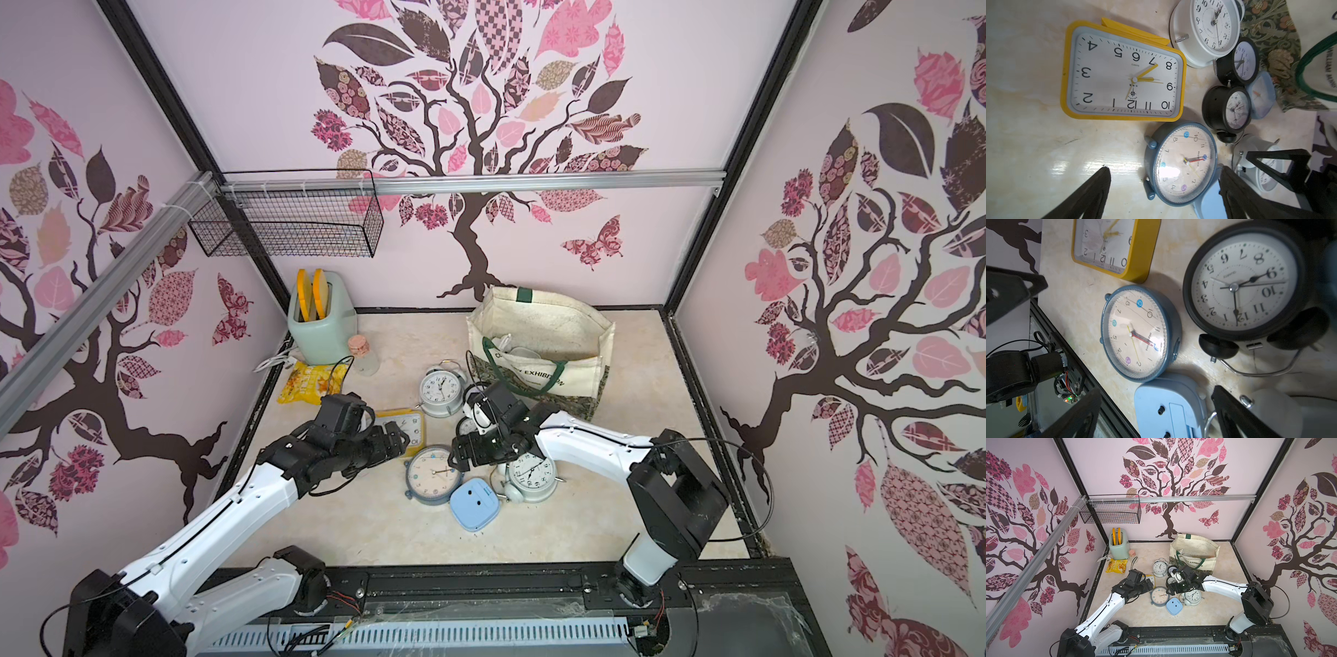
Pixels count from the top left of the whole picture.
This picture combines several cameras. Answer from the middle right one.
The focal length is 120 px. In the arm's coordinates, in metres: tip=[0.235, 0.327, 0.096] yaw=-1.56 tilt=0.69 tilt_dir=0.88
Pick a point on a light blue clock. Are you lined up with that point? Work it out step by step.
Light blue clock: pixel (1168, 408)
Spot straight below the gripper: (1190, 362)
Error right in the image ≈ -0.014 m
Error up in the image ≈ -0.044 m
Image right, in the arm's axes = (cos(yaw), sin(yaw)) = (cos(-1.56), sin(-1.56)) = (0.011, -1.000)
Image up, in the arm's axes = (-sin(yaw), cos(yaw)) = (1.000, 0.011)
Move = error right × image right + error up × image up = -0.014 × (0.011, -1.000) + (-0.044) × (1.000, 0.011) = (-0.044, 0.014) m
Goal = tip + move = (0.235, 0.327) + (-0.044, 0.014) = (0.191, 0.341) m
Distance to move = √((-0.044)² + 0.014²) = 0.046 m
Lined up (within 0.02 m)? 0.046 ≥ 0.02, so no
